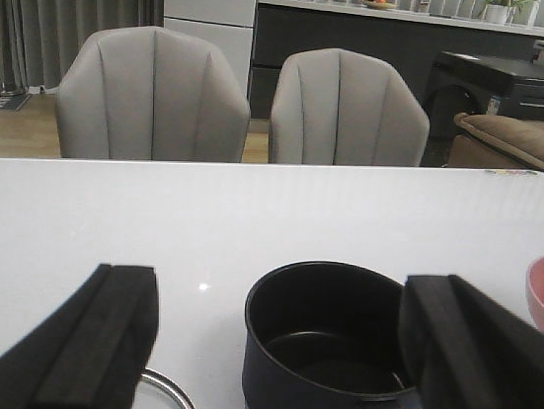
I'm trying to figure out if the surface at x=507, y=174 or the surface at x=55, y=224 is closer to the camera. Which?
The surface at x=55, y=224.
Say how much deeper the surface at x=259, y=166 sits than the surface at x=260, y=372.
543 mm.
In this picture, how far from the camera is the surface at x=6, y=261?
574 mm.
Please report the distance between the lens and the surface at x=191, y=362.
465 mm.
Report the depth value at the surface at x=418, y=326.
99 mm.
